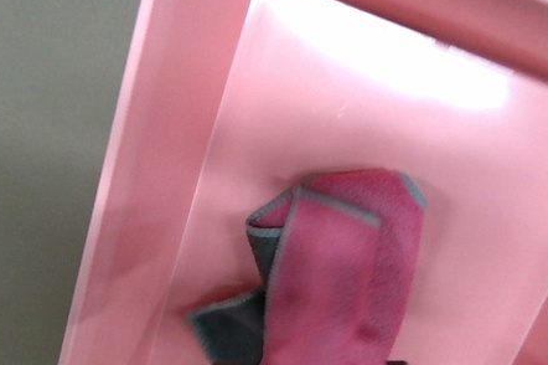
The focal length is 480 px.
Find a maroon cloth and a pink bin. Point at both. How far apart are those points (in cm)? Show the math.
Maroon cloth: at (329, 318), depth ≈ 26.6 cm
Pink bin: at (154, 157), depth ≈ 20.9 cm
Offset across the image ≈ 11.2 cm
Depth offset = 26.6 - 20.9 = 5.7 cm
Straight-line distance = √(offset across the image² + depth offset²) = √(11.2² + 5.7²) = 12.6 cm
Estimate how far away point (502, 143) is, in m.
0.269
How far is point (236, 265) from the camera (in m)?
0.290
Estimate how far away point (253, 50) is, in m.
0.257
